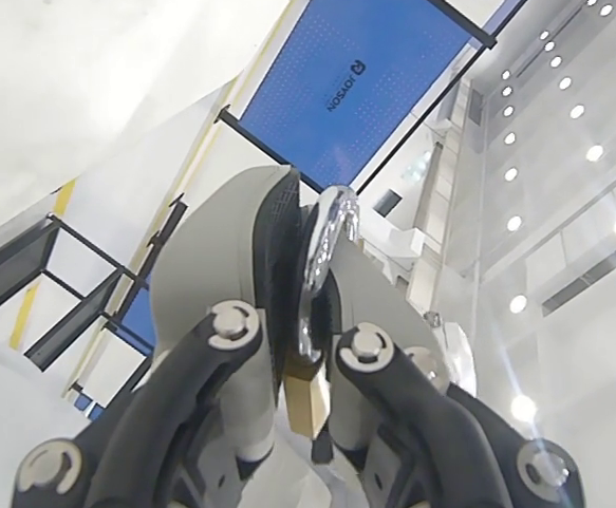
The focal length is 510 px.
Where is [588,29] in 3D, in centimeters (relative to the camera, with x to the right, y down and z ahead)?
(590.3, -472.9, 1019.9)

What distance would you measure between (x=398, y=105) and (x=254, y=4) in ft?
10.273

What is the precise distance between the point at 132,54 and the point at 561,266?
32.023 feet

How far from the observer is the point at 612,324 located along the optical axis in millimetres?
8116

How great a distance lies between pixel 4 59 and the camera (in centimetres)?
21.6

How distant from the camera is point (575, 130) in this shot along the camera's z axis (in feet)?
31.559

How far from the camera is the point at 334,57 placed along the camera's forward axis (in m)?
3.386

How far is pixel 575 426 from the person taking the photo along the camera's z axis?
8.010 m

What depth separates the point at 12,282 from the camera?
238.6 cm

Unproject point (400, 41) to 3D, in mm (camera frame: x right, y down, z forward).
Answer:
(602, -1372, 3185)

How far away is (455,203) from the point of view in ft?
35.876

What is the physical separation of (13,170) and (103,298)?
236.6 cm

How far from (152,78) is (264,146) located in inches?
145.92

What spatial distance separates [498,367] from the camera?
9.163 metres

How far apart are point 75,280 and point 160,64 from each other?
3.069m

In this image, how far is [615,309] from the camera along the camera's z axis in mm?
8141

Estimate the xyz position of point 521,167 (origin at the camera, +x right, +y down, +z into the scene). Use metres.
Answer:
(4.355, -1.765, 10.175)
